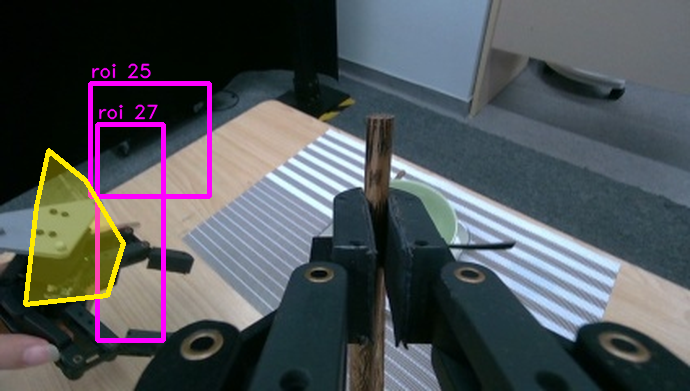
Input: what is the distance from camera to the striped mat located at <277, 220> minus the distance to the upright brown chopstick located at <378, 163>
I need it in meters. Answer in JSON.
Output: {"result_m": 0.387}
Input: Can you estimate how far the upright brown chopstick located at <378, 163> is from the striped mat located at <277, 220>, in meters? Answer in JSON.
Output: {"result_m": 0.402}
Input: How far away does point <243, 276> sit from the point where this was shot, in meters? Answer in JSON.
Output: {"result_m": 0.424}
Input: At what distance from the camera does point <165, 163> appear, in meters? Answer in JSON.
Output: {"result_m": 0.588}
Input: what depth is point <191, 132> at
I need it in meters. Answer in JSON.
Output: {"result_m": 1.648}
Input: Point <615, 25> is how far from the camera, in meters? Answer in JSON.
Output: {"result_m": 1.087}
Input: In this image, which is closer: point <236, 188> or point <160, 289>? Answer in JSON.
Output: {"result": "point <160, 289>"}
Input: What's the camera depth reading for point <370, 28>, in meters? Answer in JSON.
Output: {"result_m": 1.733}
